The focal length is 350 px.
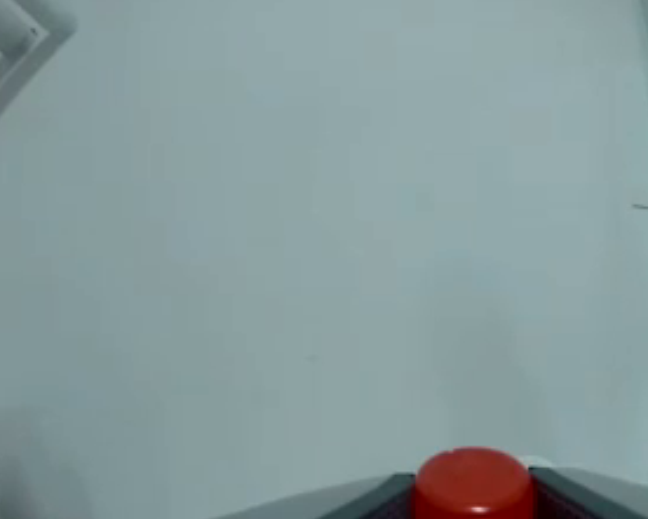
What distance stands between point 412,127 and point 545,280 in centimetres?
57.5

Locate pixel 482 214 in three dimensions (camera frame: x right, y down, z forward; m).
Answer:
(0.416, -0.130, 0.889)

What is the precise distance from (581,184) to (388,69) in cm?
66.2

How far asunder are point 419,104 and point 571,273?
66.2 centimetres

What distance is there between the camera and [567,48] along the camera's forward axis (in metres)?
0.89

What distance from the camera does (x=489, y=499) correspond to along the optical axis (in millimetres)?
72

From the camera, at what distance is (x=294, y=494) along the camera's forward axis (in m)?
0.90

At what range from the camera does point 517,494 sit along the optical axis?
0.231ft

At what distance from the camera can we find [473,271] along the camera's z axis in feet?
2.89

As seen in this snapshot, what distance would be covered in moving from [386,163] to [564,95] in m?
0.62

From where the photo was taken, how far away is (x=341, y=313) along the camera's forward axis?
91.3 centimetres

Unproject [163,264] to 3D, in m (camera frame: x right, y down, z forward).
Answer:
(-0.419, 0.007, 0.967)

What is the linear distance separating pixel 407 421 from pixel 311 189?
0.66 m

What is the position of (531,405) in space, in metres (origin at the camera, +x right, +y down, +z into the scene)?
(0.571, 0.426, 0.835)

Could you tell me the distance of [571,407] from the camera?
81.7 centimetres

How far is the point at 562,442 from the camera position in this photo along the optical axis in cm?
81.1

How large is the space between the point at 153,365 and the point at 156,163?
51.7cm

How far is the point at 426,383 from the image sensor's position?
0.88 m
